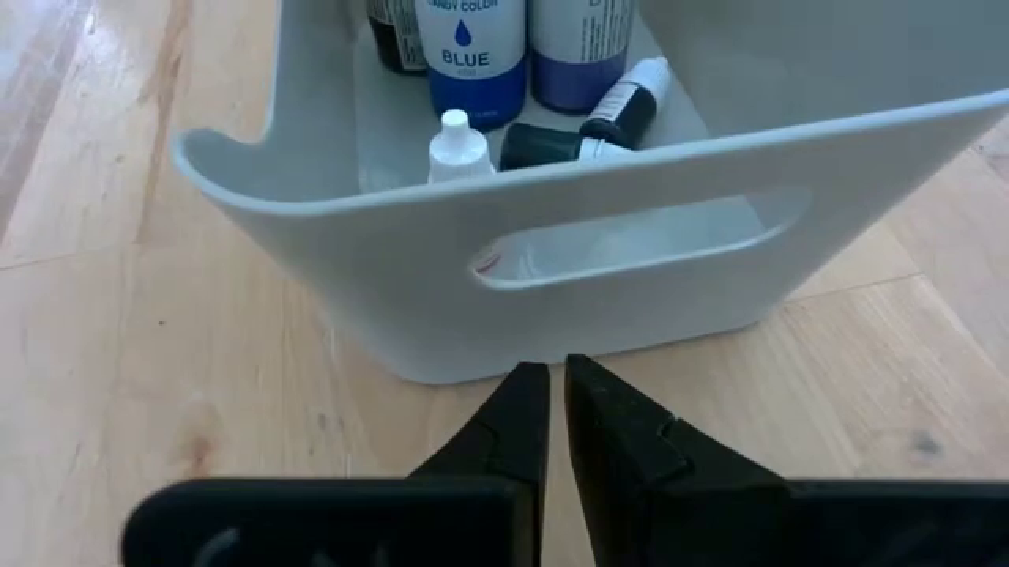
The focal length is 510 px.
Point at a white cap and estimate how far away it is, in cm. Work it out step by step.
Position in the image: (650, 76)
Edges: (635, 65), (669, 88)
Size in pixels = √((669 − 635)² + (88 − 65)²) = 41 px
True size ≈ 1.4 cm
Distance = focal length × true size / size in pixels = 510 × 1.4 / 41 = 17.4 cm
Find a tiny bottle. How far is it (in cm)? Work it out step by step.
Position in the image: (618, 123)
Edges: (611, 89), (654, 114)
Size in pixels = √((654 − 611)² + (114 − 89)²) = 50 px
True size ≈ 1.7 cm
Distance = focal length × true size / size in pixels = 510 × 1.7 / 50 = 17.3 cm
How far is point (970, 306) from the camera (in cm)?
14.3
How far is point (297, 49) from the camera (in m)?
0.137
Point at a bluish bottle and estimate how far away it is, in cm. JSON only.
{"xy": [470, 29], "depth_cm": 15.1}
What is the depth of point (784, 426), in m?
0.128
